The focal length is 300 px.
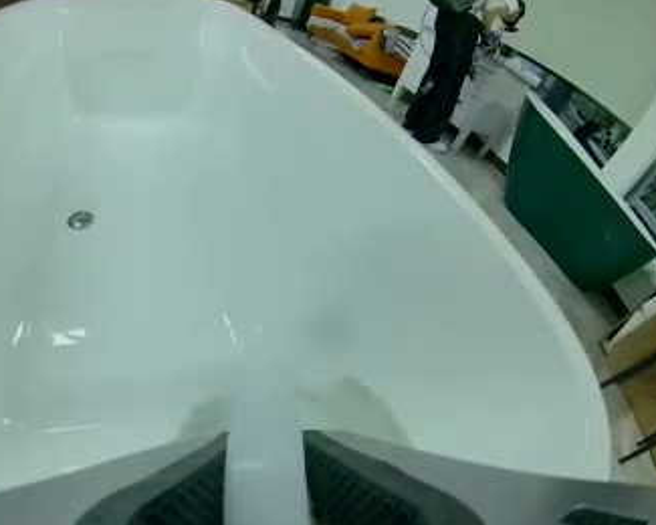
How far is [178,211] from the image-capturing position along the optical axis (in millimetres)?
706

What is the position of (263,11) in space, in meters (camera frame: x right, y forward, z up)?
(-0.600, 2.929, 2.885)

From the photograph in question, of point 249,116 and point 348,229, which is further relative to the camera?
point 249,116

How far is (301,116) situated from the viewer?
18.16 inches

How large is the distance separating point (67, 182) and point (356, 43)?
326.0 centimetres

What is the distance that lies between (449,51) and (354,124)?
74.78 inches

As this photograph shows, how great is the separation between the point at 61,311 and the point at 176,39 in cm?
97.2

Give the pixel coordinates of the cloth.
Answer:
[275, 519]

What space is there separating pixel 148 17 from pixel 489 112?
238.7 cm

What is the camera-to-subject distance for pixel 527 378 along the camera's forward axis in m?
0.206

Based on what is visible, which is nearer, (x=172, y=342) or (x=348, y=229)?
(x=348, y=229)

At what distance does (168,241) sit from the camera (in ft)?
2.087

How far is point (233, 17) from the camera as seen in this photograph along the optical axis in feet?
2.482

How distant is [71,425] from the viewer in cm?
32.5

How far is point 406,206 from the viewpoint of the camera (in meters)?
0.307

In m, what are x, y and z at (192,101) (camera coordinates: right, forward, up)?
(-0.463, 0.970, 0.593)

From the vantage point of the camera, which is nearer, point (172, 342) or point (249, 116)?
point (172, 342)

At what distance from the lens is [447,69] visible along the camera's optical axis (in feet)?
5.826
